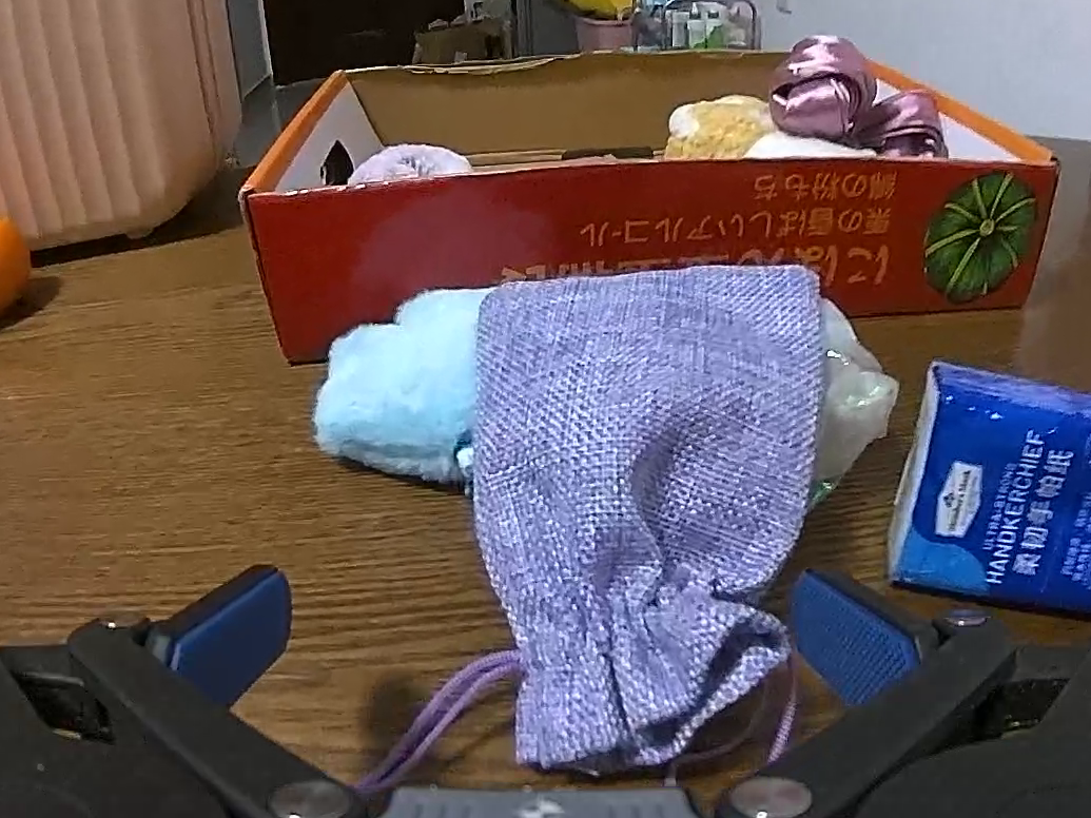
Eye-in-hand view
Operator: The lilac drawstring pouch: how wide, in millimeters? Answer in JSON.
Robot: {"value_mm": 74}
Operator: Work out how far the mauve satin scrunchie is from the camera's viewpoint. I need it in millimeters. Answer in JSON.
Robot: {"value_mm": 343}
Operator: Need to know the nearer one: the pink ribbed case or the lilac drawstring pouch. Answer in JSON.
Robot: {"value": "lilac drawstring pouch"}
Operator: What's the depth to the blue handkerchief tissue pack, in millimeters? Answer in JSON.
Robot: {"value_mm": 164}
